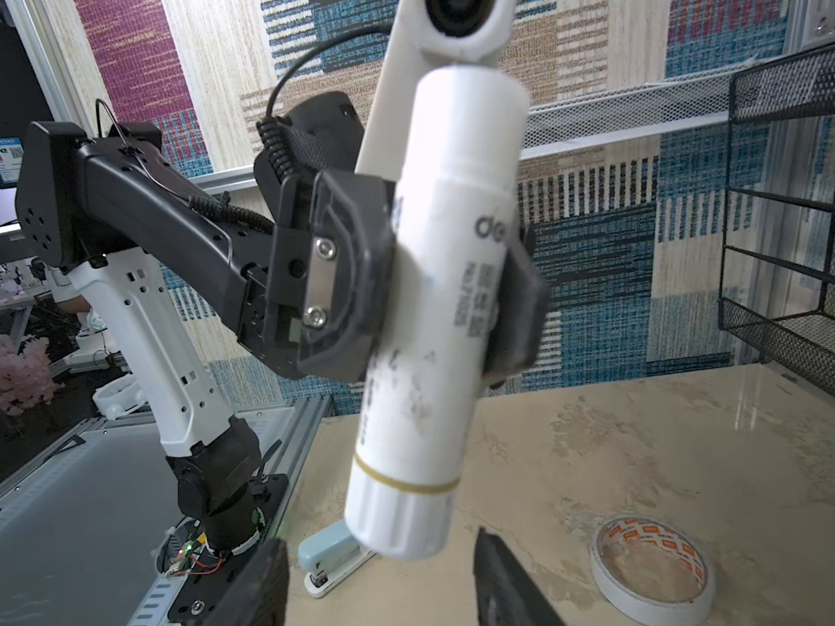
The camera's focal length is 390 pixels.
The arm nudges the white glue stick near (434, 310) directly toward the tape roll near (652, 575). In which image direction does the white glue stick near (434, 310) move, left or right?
Right

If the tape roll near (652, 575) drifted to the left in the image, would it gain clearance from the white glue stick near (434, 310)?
No

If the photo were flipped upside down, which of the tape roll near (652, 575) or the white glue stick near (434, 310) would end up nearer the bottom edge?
The white glue stick

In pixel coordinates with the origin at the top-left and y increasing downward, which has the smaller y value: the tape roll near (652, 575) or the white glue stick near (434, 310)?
The white glue stick

